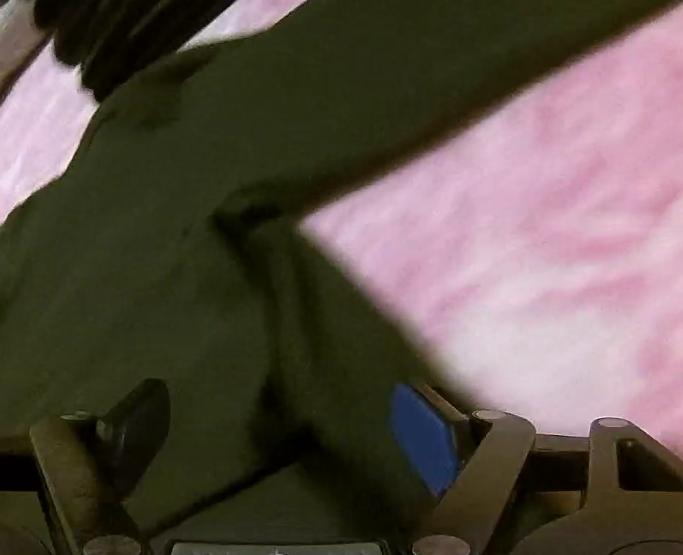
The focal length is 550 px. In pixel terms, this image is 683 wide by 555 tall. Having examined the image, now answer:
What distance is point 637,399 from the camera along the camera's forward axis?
11.8 centimetres

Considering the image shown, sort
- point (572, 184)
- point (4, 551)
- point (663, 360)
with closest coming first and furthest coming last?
point (4, 551), point (663, 360), point (572, 184)

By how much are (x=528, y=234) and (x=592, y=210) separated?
20mm

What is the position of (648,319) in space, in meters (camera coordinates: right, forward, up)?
(0.076, 0.124, -0.011)

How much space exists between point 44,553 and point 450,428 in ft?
0.23

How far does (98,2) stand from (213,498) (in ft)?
1.12

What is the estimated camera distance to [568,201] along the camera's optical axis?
148 millimetres

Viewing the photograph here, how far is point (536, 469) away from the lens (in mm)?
86

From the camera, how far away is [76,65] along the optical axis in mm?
362

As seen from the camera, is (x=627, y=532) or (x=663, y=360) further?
(x=663, y=360)

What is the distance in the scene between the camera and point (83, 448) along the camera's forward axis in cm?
8.1

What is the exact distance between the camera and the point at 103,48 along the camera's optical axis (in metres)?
0.34

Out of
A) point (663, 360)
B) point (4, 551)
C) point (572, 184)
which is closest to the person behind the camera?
point (4, 551)

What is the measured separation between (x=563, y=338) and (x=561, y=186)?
0.145 feet

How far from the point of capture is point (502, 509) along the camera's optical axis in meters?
0.07

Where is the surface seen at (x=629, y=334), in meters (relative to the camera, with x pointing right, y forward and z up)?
(0.071, 0.125, -0.014)

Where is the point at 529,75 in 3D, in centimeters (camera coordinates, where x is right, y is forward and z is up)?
(6.3, 17.2, 6.5)

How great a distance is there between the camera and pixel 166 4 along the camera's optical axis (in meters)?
0.32

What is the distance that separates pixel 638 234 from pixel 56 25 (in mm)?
390

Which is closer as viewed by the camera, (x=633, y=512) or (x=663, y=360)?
(x=633, y=512)

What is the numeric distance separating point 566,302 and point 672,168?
0.05m

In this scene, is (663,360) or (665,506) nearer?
(665,506)

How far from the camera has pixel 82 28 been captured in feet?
1.13
